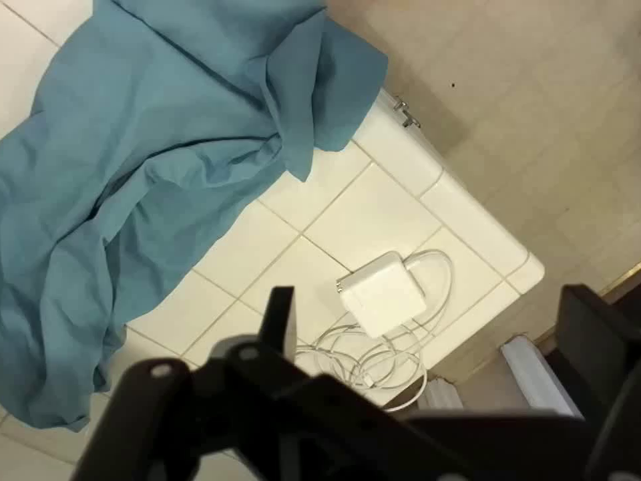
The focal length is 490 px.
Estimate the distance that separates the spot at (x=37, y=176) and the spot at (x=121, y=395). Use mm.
about 393 mm

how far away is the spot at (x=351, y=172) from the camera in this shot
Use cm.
about 50.2 cm

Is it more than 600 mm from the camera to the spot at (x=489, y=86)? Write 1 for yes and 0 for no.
1

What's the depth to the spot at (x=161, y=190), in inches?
about 19.1 in

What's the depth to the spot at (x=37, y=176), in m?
about 0.427 m

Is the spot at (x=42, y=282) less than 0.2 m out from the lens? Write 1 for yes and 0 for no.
0

